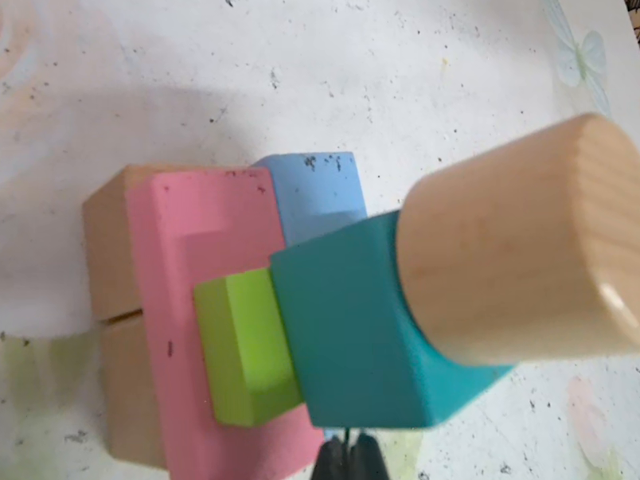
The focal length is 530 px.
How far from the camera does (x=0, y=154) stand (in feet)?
0.432

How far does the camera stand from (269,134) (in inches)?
7.24

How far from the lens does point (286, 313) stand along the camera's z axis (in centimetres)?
10.1

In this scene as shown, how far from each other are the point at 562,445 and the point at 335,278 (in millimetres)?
222

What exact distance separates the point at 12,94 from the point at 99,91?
21 millimetres

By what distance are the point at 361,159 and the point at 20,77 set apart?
119 millimetres

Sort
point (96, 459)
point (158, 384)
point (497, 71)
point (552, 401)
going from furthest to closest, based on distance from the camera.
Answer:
point (497, 71), point (552, 401), point (96, 459), point (158, 384)

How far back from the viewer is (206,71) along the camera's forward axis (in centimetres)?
17.2

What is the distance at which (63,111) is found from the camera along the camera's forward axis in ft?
0.466

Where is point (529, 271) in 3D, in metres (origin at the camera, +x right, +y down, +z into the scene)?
(0.025, 0.003, 0.064)

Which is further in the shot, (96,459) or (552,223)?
(96,459)

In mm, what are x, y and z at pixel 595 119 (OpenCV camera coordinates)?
(36, -15, 66)

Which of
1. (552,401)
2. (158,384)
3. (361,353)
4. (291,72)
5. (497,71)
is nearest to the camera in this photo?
(361,353)

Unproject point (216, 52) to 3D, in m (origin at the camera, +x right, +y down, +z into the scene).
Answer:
(-0.034, -0.059, 0.175)

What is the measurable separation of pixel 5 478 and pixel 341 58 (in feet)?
0.541

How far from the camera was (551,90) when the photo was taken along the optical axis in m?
0.340

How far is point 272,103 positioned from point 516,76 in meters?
0.192

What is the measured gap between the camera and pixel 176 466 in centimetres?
10.9

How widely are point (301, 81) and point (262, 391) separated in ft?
0.422

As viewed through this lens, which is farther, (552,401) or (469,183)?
(552,401)

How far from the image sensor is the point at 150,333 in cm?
11.0

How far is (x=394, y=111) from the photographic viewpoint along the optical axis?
229 millimetres
